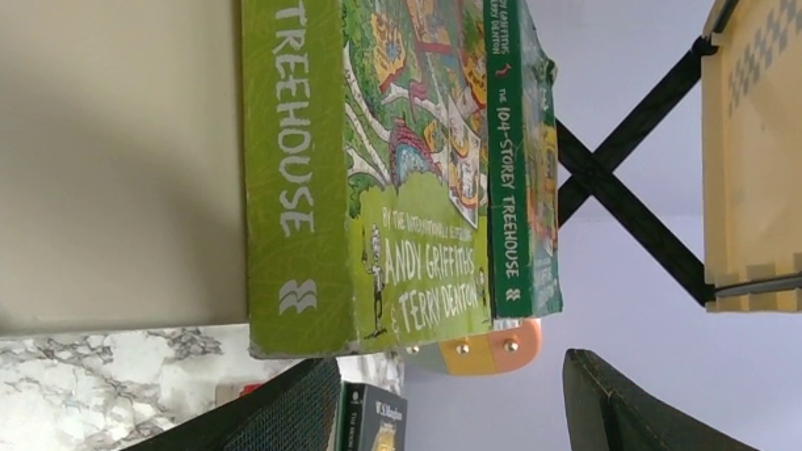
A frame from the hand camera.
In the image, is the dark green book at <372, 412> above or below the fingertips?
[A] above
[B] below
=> [B] below
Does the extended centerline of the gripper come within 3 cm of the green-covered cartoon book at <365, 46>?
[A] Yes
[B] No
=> [B] No
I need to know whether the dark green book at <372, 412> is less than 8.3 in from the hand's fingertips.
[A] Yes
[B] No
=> [B] No
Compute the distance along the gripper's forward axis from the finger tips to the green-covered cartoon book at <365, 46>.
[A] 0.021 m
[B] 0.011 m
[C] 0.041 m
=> [C] 0.041 m
